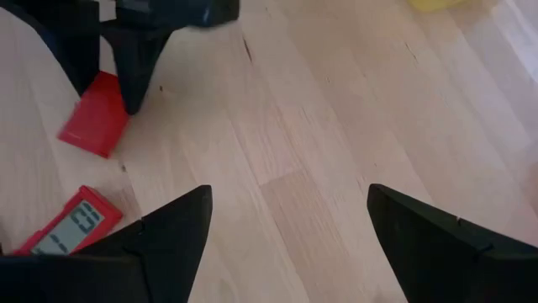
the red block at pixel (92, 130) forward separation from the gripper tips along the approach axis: 3.7 inches
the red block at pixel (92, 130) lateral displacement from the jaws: Left by 5.4 inches
